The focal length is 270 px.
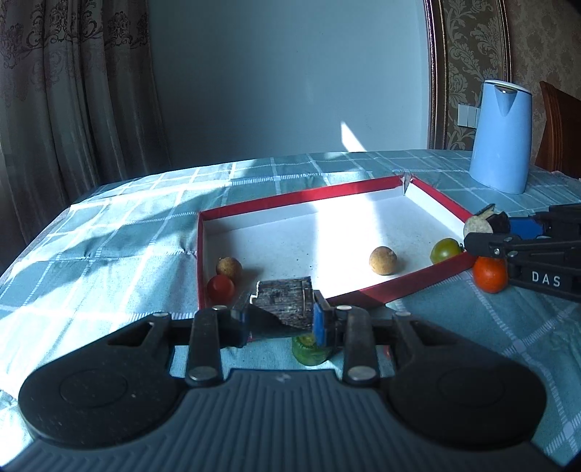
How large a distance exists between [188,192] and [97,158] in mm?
678

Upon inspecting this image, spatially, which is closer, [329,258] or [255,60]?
[329,258]

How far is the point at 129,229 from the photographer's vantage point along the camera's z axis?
1.257 feet

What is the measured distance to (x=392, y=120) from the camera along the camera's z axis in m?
1.021

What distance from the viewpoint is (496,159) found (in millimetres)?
421

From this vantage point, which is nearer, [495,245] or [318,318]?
[318,318]

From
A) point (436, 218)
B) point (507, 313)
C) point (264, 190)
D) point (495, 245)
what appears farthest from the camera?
point (264, 190)

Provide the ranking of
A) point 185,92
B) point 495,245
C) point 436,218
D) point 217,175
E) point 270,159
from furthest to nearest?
point 185,92 > point 270,159 > point 217,175 > point 436,218 > point 495,245

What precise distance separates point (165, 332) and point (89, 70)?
1.092 m

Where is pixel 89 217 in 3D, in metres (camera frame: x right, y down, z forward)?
(-0.390, -0.026, 0.442)

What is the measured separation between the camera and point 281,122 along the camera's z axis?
1.122 m

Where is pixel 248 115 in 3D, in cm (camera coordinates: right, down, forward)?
(-15.6, -51.4, 112.8)

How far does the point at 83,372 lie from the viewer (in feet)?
0.159

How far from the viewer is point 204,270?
0.264 m

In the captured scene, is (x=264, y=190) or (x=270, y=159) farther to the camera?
(x=270, y=159)

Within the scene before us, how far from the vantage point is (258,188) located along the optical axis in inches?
18.91

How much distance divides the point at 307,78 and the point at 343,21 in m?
0.309

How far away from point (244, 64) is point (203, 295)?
1119 mm

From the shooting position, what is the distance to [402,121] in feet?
3.320

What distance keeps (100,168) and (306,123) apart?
874 millimetres

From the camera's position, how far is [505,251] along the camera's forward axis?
141 millimetres

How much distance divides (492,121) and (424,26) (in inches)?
26.65

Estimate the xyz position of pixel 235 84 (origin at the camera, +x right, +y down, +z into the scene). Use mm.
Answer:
(-209, -648, 1066)
